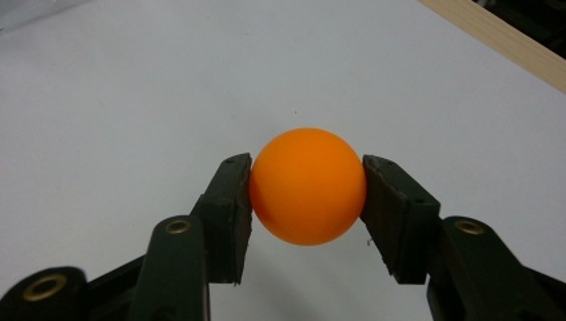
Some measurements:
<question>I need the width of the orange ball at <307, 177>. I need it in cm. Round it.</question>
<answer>4</answer>
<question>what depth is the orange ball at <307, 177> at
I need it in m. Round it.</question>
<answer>0.08</answer>
